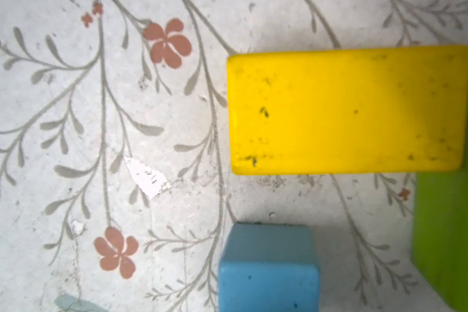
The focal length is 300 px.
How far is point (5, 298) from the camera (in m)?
0.118
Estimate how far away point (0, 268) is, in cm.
11.6
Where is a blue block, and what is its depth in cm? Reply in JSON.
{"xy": [270, 261], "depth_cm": 8.3}
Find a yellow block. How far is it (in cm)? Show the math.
Position in the image: (337, 111)
Endpoints: (229, 114), (467, 107)
Size in the image = √((467 − 229)² + (114 − 107)²) = 238 px
Actual size ≈ 5.7 cm
Depth = focal length × actual size / size in the image = 300 × 5.7 / 238 = 7.2 cm
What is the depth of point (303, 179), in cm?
10.5
